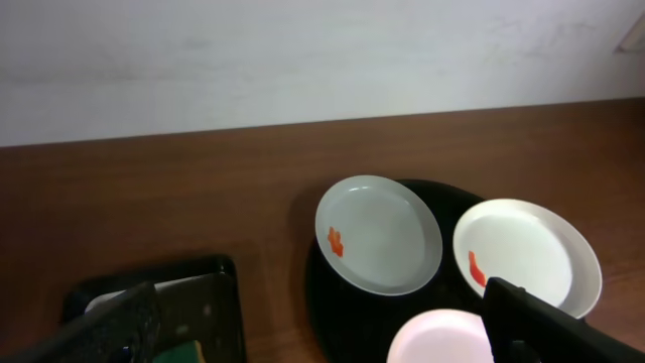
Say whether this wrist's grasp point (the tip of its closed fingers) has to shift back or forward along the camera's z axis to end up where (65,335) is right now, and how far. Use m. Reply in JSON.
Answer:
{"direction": "back", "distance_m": 0.031}

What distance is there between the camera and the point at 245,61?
547 mm

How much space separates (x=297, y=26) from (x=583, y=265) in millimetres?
556

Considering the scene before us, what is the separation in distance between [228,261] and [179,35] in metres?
0.346

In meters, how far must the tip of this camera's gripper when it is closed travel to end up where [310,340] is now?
0.338

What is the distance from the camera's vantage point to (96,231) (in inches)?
18.39

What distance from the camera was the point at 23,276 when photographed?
416 mm

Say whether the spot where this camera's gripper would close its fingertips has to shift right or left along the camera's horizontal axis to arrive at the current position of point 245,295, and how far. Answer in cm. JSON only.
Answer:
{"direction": "left", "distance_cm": 10.1}

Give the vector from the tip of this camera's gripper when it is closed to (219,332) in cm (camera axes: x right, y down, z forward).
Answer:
(-12.3, 14.4, 29.0)

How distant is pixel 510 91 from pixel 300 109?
1.573 feet

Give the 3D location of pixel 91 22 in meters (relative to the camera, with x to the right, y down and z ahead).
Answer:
(-0.327, -0.224, 0.455)

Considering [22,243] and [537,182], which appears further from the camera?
[537,182]

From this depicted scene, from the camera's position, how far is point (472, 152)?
2.135 feet

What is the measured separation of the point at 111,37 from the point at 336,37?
0.343 meters

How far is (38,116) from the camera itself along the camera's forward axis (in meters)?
0.534

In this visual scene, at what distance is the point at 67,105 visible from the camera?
53.1 cm

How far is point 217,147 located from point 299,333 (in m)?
0.361

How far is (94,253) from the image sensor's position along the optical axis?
0.445 meters

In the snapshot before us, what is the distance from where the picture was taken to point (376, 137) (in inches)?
25.82

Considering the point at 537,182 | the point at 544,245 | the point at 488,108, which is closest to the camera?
the point at 544,245

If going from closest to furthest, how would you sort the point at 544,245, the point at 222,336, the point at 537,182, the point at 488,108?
the point at 222,336
the point at 544,245
the point at 537,182
the point at 488,108

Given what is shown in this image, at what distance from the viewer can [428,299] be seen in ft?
1.423

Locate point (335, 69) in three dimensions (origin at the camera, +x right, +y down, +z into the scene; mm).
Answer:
(20, -206, 597)

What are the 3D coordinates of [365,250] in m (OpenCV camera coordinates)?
(0.059, 0.098, 0.469)

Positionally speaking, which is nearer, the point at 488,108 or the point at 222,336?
the point at 222,336

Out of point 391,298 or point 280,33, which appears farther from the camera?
point 280,33

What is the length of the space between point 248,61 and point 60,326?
0.447 m
